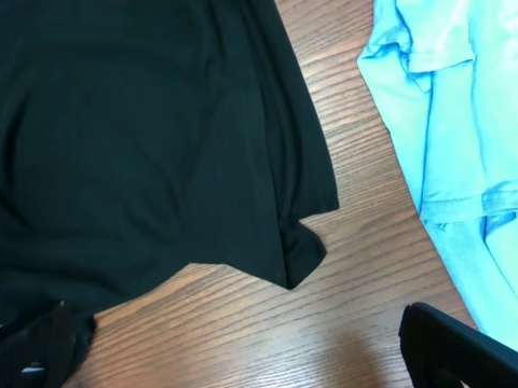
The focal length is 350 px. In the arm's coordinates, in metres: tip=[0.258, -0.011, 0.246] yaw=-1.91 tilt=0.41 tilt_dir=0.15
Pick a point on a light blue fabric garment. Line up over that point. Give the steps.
Light blue fabric garment: at (471, 63)
Going straight down, the gripper lands at: (289, 211)
Offset right in the picture ≈ 0.148 m
Offset up in the picture ≈ 0.128 m
Picture right, in the arm's axes = (cos(yaw), sin(yaw)) = (cos(-1.91), sin(-1.91)) = (-0.333, -0.943)
Picture up, in the arm's axes = (-sin(yaw), cos(yaw)) = (0.943, -0.333)
Move = offset right · picture right + offset up · picture up = 0.148 · (-0.333, -0.943) + 0.128 · (0.943, -0.333) = (0.071, -0.182) m
Target = tip + move = (0.258, -0.011) + (0.071, -0.182) = (0.329, -0.193) m
Distance to move = √(0.071² + (-0.182)²) = 0.195 m
Lined up before the move (within 0.02 m)? 0.195 ≥ 0.02, so no
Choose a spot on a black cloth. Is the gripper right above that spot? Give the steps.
Black cloth: at (111, 151)
Going straight down, the gripper lands at: (289, 211)
Offset right in the picture ≈ -0.195 m
Offset up in the picture ≈ 0.059 m
Picture right, in the arm's axes = (cos(yaw), sin(yaw)) = (cos(-1.91), sin(-1.91)) = (-0.333, -0.943)
Picture up, in the arm's axes = (-sin(yaw), cos(yaw)) = (0.943, -0.333)
Move = offset right · picture right + offset up · picture up = -0.195 · (-0.333, -0.943) + 0.059 · (0.943, -0.333) = (0.121, 0.164) m
Target = tip + move = (0.258, -0.011) + (0.121, 0.164) = (0.379, 0.153) m
Distance to move = √(0.121² + 0.164²) = 0.204 m
Lined up (within 0.02 m)? 0.204 ≥ 0.02, so no
